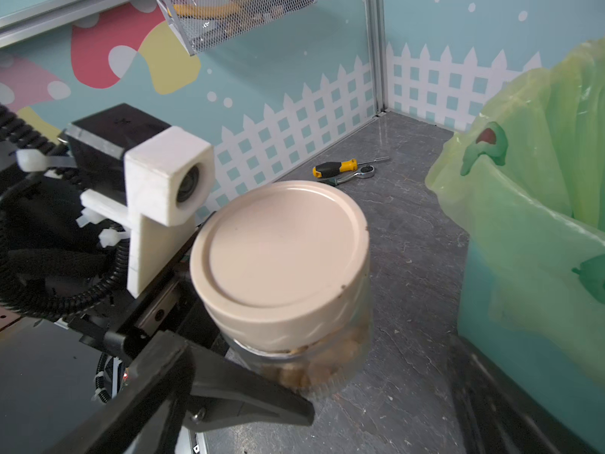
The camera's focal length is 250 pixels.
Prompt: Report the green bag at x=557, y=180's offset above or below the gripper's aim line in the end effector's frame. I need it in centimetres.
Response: Up: 2.8 cm

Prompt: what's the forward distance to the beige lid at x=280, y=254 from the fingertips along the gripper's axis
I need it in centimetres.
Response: Around 3.1 cm

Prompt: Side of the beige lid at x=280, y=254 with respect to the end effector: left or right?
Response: Left

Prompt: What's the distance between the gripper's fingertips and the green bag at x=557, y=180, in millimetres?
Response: Around 216 mm

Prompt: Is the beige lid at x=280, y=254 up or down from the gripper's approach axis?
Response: Up

